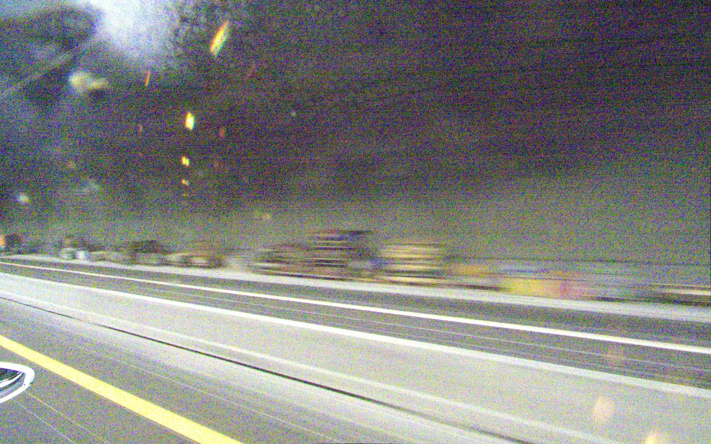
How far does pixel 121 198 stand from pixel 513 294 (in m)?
20.3

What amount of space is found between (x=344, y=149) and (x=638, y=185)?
767 centimetres

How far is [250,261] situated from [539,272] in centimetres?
972

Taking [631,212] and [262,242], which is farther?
[262,242]

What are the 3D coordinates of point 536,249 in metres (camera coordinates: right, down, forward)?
(4.53, 0.50, 9.13)

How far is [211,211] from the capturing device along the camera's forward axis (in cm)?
1606

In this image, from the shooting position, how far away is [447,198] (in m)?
10.4

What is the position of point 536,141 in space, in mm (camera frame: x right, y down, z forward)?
(4390, -2042, 8856)

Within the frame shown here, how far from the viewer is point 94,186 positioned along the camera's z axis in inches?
818

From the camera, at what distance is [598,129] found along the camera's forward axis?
8.14 m

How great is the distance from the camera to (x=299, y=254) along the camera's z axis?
11.3 metres

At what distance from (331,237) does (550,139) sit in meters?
6.17

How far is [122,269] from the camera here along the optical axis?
14.4 m

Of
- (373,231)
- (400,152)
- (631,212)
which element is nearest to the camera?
(631,212)

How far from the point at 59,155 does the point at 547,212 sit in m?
24.3

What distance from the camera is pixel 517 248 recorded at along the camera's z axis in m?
9.38

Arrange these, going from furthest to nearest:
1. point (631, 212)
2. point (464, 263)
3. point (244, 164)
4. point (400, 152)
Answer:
point (244, 164)
point (400, 152)
point (464, 263)
point (631, 212)

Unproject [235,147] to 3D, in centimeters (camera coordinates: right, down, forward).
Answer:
(-455, -293, 1371)

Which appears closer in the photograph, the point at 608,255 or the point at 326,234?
the point at 608,255

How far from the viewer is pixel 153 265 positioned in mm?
15643

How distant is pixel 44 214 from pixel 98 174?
10.5 metres

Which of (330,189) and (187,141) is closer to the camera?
(330,189)

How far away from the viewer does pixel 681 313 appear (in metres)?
6.49
